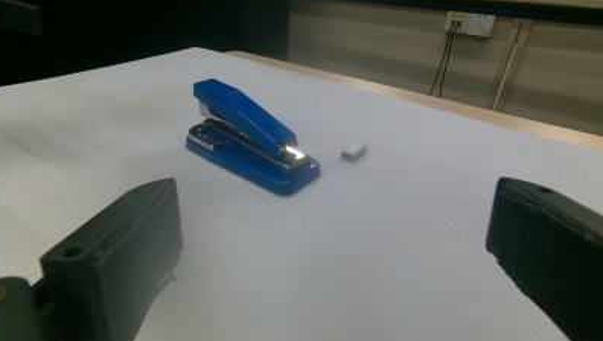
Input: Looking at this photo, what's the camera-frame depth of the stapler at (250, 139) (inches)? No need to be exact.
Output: 11 in.
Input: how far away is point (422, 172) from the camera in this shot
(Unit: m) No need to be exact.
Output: 0.29 m.
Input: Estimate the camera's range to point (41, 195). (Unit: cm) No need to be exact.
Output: 25 cm.
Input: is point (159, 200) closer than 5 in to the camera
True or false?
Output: True.
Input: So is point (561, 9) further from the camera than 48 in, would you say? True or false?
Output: False.
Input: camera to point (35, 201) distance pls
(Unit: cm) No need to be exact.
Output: 25 cm.
